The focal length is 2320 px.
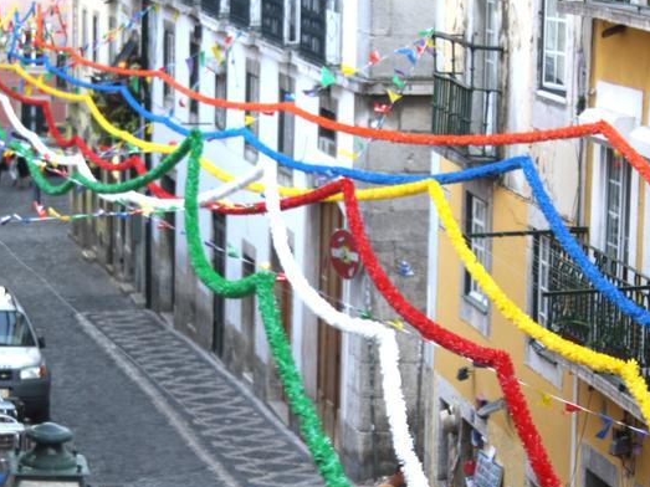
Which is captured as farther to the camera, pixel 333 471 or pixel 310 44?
pixel 310 44

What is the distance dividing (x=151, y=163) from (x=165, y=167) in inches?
756

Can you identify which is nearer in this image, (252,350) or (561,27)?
(561,27)

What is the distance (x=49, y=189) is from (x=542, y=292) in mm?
9352

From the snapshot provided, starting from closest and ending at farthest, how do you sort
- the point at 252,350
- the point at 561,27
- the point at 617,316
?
the point at 617,316 → the point at 561,27 → the point at 252,350

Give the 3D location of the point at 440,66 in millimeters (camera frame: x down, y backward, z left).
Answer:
(-1827, -24045, -1193)

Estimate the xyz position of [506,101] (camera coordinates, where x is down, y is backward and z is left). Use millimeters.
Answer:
(-1331, -21777, -1698)

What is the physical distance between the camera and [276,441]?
29.0 meters

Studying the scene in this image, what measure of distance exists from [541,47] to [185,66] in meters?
17.8

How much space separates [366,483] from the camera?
26.9 meters

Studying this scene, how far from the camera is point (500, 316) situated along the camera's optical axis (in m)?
21.5

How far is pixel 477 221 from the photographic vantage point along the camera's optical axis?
2281 cm

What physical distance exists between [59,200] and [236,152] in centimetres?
2330

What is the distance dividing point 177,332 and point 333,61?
10965 millimetres

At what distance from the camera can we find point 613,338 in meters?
16.8

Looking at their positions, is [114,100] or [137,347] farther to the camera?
[114,100]

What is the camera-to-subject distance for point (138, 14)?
42.3 meters

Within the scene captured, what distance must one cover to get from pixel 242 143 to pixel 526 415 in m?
22.1

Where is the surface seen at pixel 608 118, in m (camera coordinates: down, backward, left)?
(-0.98, -18.26, -2.22)

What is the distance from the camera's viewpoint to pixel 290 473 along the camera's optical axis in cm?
2709

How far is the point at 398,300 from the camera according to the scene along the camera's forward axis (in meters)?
13.8

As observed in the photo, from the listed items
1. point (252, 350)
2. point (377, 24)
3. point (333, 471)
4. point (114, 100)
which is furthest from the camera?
point (114, 100)

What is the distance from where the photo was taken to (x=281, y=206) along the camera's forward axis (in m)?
18.0
